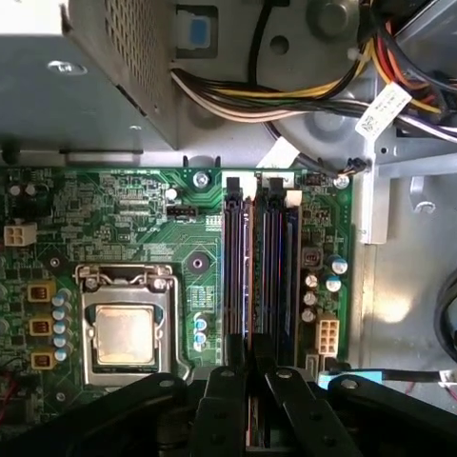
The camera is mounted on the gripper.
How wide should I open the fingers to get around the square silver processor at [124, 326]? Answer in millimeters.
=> approx. 30 millimeters
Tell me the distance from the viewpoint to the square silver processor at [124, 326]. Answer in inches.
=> approx. 7.7 inches
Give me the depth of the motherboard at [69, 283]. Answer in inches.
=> approx. 7.8 inches
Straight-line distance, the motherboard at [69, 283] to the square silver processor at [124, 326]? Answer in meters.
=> approx. 0.037 meters
